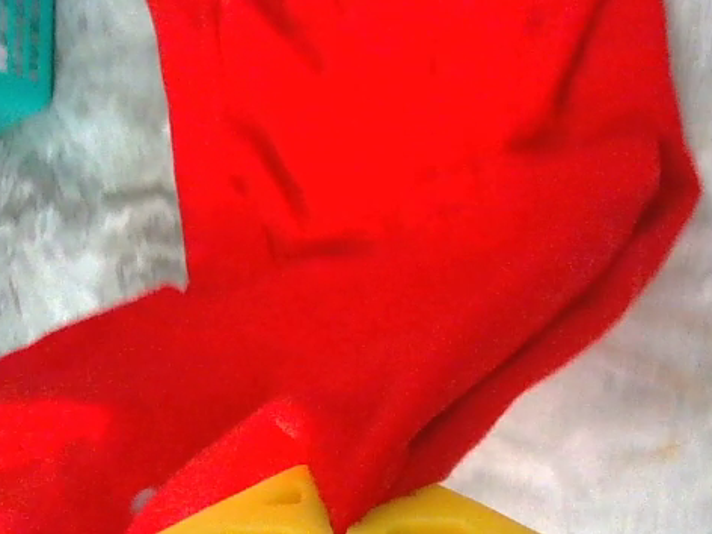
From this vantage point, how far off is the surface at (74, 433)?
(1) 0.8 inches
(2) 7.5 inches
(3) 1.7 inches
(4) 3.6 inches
2
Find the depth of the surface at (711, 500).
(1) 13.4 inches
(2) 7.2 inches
2
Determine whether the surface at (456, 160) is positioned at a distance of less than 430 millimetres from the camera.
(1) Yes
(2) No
1
